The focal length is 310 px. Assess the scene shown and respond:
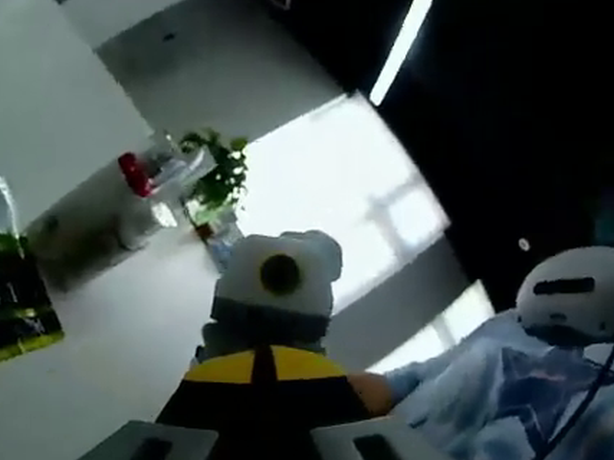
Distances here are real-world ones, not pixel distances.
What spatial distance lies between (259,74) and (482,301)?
3.469 m

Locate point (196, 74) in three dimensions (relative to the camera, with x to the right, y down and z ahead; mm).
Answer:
(-1112, -1623, 2715)

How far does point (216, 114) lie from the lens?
8.889 feet

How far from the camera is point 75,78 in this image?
502mm

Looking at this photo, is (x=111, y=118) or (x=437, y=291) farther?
(x=437, y=291)

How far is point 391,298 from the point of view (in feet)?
9.120

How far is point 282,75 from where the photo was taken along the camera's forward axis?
2902 mm

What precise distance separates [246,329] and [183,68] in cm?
330.7

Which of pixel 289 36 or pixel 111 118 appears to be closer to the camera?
pixel 111 118

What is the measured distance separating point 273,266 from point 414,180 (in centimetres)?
308.2

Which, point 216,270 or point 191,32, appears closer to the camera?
point 216,270

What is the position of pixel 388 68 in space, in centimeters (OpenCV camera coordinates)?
(73.9, -133.8, 225.9)

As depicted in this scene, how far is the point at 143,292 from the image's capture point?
0.390m

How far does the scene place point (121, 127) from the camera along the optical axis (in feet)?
2.542

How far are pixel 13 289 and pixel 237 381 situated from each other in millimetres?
197

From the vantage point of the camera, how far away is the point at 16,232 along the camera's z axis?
168 mm

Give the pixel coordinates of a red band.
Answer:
(135,173)

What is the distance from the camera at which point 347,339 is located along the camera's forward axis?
2653 mm
